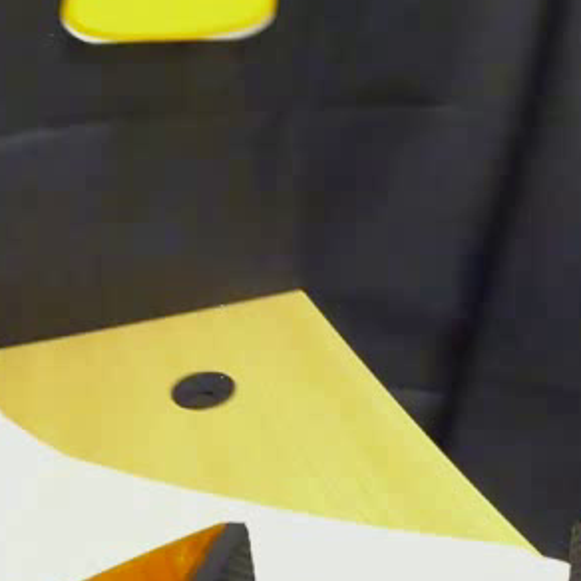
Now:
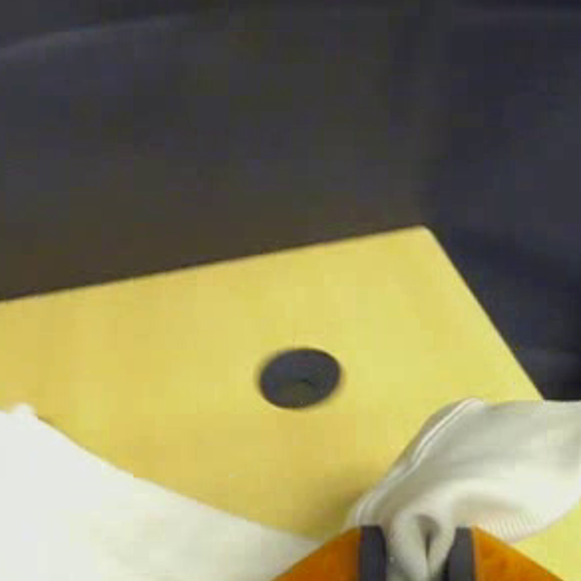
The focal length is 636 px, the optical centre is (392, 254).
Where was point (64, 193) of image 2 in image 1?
[23, 257]
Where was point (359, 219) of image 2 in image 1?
[248, 284]
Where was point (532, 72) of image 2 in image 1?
[369, 157]
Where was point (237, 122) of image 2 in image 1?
[152, 201]
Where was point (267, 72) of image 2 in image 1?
[172, 162]
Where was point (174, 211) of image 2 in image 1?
[105, 275]
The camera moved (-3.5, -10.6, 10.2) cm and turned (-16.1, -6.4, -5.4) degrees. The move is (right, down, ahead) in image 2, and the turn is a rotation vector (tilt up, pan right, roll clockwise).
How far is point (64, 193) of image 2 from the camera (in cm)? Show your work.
In image 1: (23, 257)
Lens distortion: too large to triangulate
Depth: about 34.2 cm
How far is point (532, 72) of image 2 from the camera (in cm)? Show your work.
In image 1: (369, 157)
Lens distortion: too large to triangulate
Depth: about 38.5 cm
